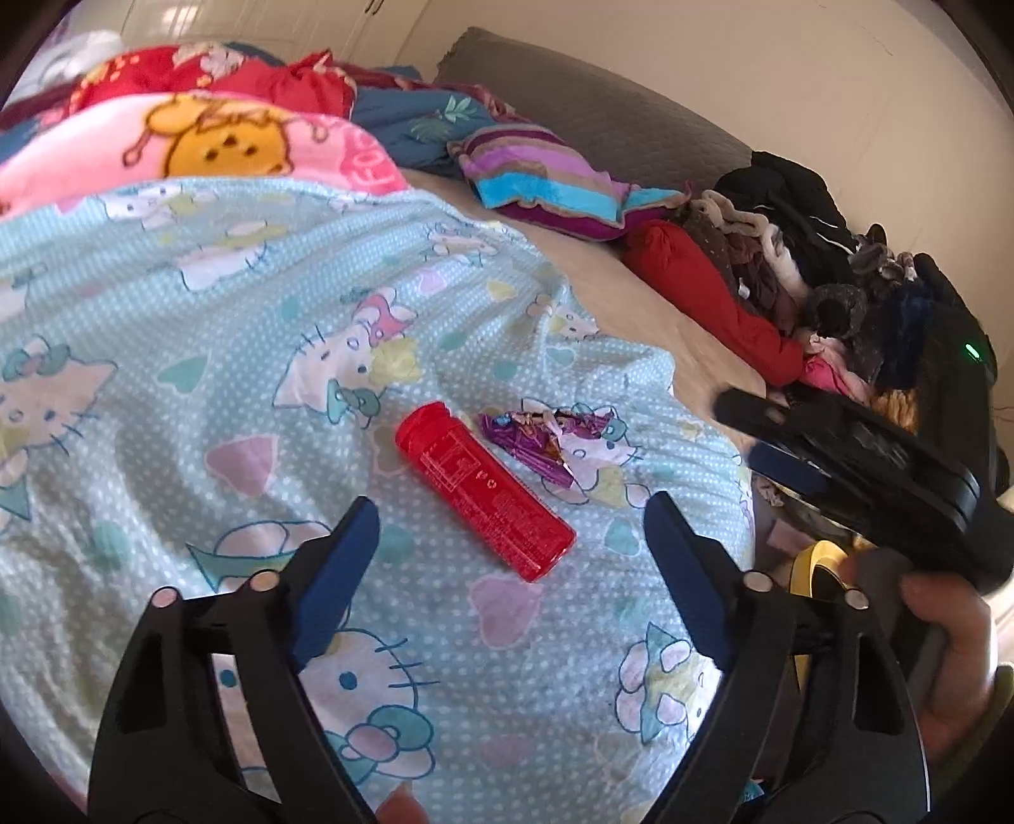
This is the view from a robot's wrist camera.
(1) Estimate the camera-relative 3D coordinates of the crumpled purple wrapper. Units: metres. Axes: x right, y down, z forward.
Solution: (0.019, 0.020, 0.226)
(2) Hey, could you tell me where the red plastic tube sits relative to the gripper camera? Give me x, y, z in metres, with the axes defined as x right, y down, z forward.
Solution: (-0.010, 0.038, 0.164)
